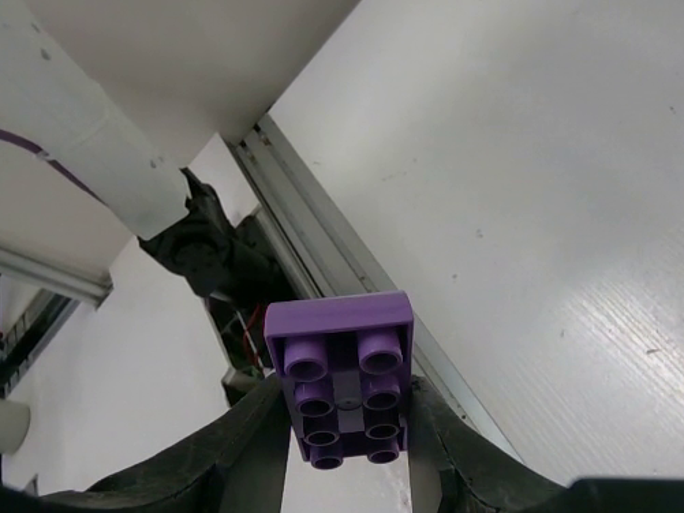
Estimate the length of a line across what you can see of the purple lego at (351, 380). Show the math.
Actual size ≈ 3.0 cm
Edge pixels: (282, 387), (410, 375)
Apparent size = √((410 − 282)² + (387 − 375)²) = 129 px
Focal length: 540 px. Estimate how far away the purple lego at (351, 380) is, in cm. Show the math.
Distance from the camera = focal length × actual size / apparent size = 540 × 3.0 / 129 = 12.6 cm
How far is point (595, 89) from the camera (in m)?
0.419
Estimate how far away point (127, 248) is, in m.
0.804
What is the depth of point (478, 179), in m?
0.459
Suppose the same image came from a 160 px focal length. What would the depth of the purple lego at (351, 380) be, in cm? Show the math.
Distance from the camera = focal length × actual size / apparent size = 160 × 3.0 / 129 = 3.7 cm
